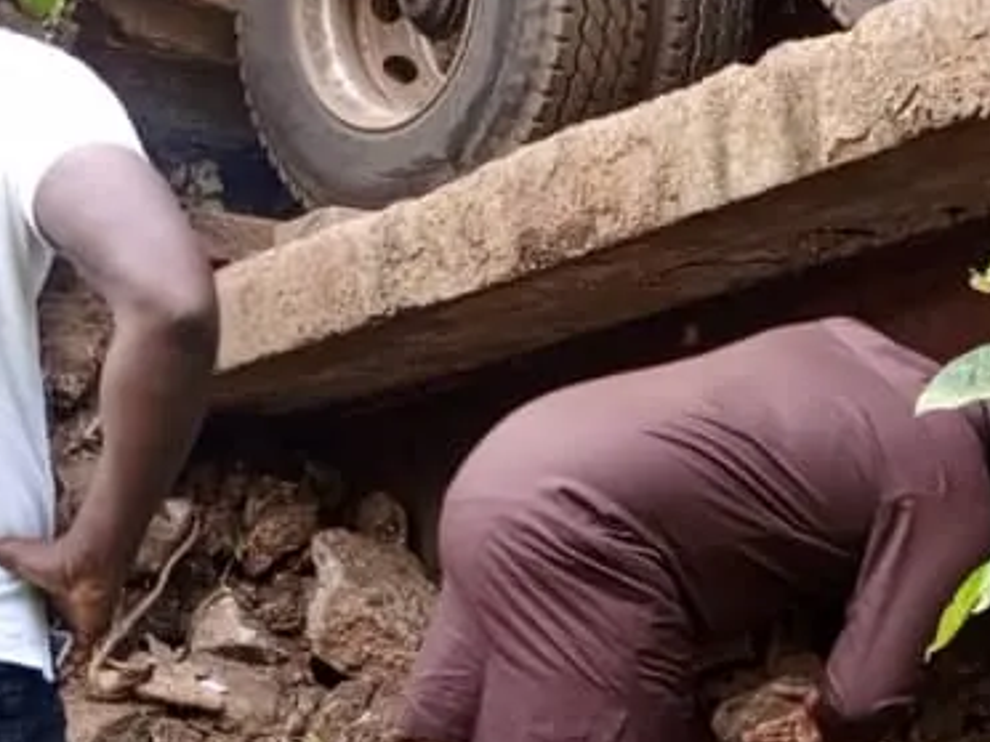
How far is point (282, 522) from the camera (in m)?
4.23
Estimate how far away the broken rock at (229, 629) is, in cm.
409.8
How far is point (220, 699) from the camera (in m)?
3.98
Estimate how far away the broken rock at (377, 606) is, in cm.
402.3
